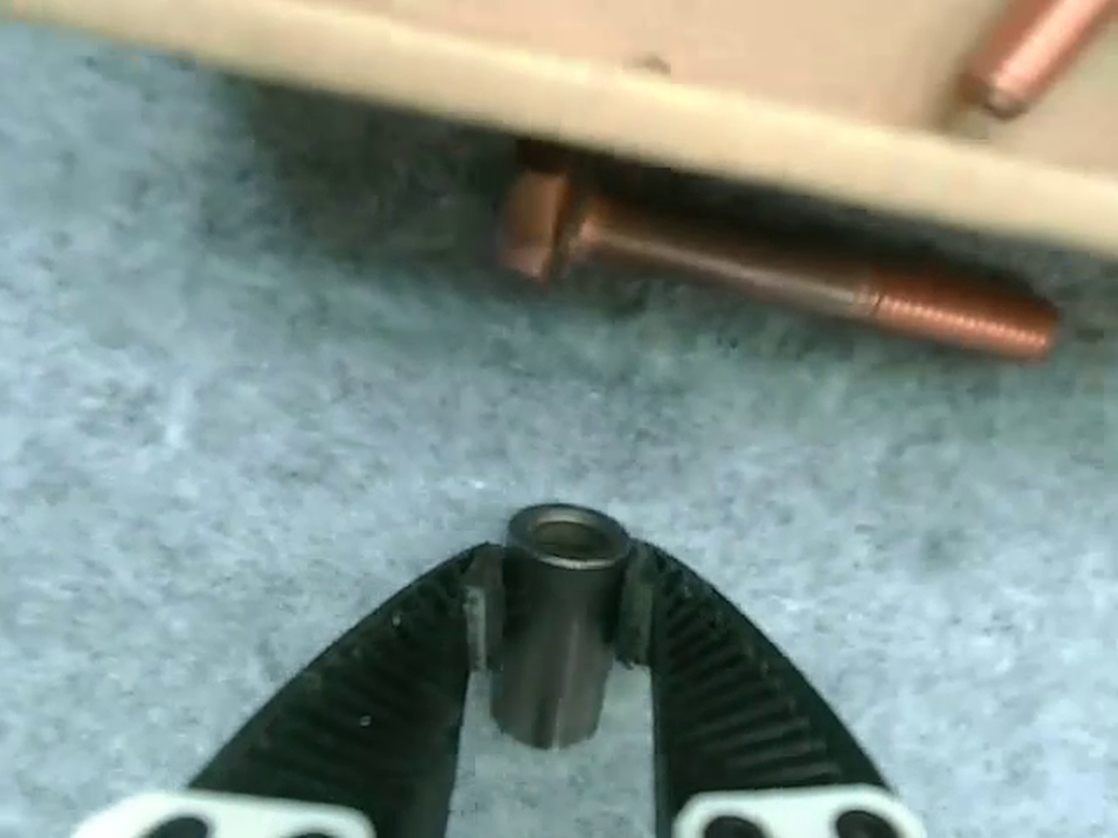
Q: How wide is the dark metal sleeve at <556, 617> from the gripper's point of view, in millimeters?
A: 16 mm.
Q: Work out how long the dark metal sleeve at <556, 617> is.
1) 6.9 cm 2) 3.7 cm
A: 2
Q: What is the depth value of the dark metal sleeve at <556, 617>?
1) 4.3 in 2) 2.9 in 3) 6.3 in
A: 1
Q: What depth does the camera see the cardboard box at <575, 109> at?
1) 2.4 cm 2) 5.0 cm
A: 2
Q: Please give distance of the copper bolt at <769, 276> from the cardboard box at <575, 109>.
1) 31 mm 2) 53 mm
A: 2
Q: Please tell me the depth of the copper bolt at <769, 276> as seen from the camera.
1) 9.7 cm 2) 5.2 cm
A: 1
